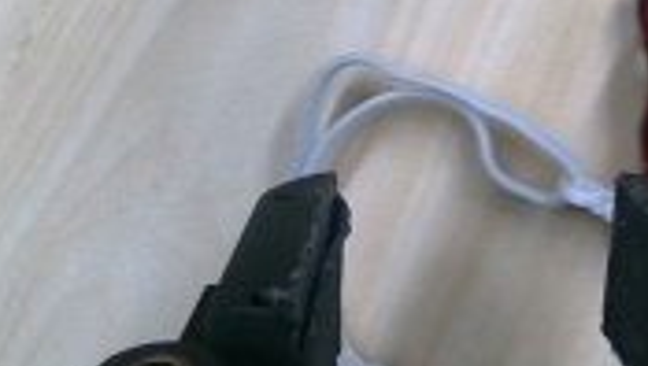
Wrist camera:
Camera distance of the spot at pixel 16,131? 16.0 cm.
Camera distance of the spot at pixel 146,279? 15.2 cm.
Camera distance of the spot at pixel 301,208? 9.4 cm.
